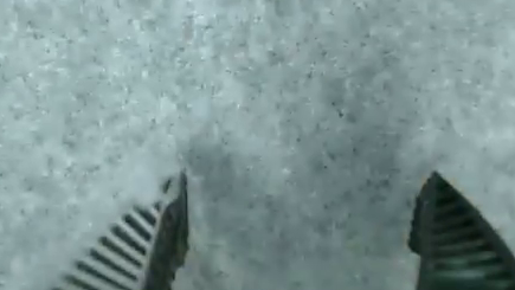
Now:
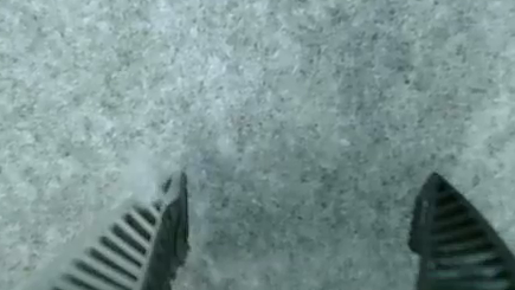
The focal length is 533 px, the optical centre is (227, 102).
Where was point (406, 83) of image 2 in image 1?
[339, 115]
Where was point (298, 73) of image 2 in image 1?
[242, 109]
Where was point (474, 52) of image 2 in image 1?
[398, 87]
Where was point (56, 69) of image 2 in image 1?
[18, 111]
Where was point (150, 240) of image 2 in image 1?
on the gripper
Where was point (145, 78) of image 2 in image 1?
[101, 117]
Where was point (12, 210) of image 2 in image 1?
out of view
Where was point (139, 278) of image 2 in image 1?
on the gripper
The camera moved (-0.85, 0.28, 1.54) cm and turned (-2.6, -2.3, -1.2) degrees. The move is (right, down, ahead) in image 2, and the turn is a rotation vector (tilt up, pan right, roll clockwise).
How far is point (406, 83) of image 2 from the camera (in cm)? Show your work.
Match in image 1: (339, 115)
Lens distortion: small
Without the rotation = (339, 115) rotated by (2.6, 2.3, 1.2) degrees = (361, 93)
Parallax in x = 361 - 406 = -45 px
Pixels from centre = 361 - 227 = 134 px
Depth = (focal length * move right - pixels from centre * move ahead) / parallax = (533 * (-0.85) - 134 * 1.54) / (-45) = (-453.05 - 206.36) / (-45) = -659.41 / (-45) = 14.7 cm
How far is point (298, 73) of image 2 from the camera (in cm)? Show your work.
Match in image 1: (242, 109)
Lens distortion: small
Without the rotation = (242, 109) rotated by (2.6, 2.3, 1.2) degrees = (264, 85)
Parallax in x = 264 - 298 = -34 px
Pixels from centre = 264 - 227 = 37 px
Depth = (focal length * move right - pixels from centre * move ahead) / parallax = (533 * (-0.85) - 37 * 1.54) / (-34) = (-453.05 - 56.98) / (-34) = -510.03 / (-34) = 15.0 cm
